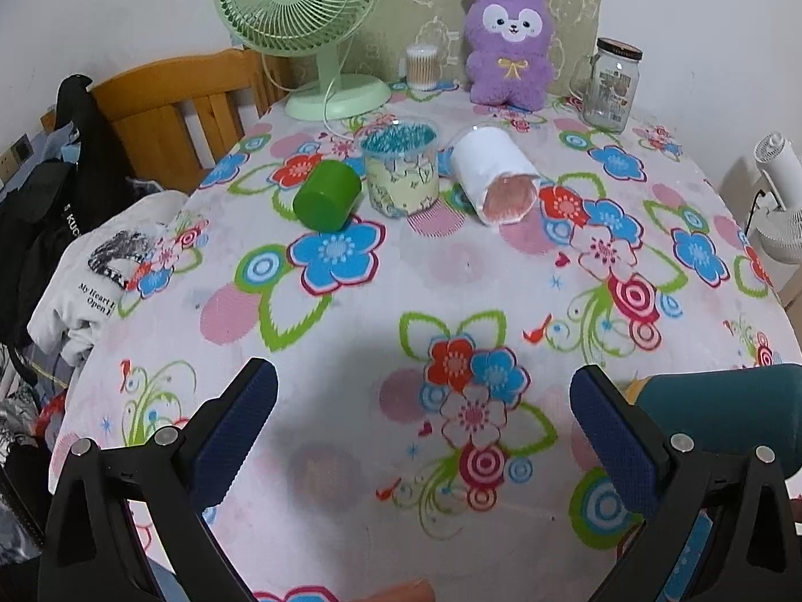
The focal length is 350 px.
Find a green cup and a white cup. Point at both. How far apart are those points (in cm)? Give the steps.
Green cup: pixel (326, 193), depth ≈ 28.3 cm
White cup: pixel (495, 176), depth ≈ 27.5 cm
Difference across the image ≈ 13.9 cm
Depth difference = 28.3 - 27.5 = 0.8 cm
Total distance = sqrt(difference across the image^2 + depth difference^2) = sqrt(13.9^2 + 0.8^2) = 13.9 cm
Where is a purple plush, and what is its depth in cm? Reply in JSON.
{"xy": [509, 44], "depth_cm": 43.9}
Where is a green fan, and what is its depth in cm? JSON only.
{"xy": [303, 10], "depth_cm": 32.7}
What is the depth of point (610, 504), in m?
0.15
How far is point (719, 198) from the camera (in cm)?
37.0
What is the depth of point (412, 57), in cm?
51.5
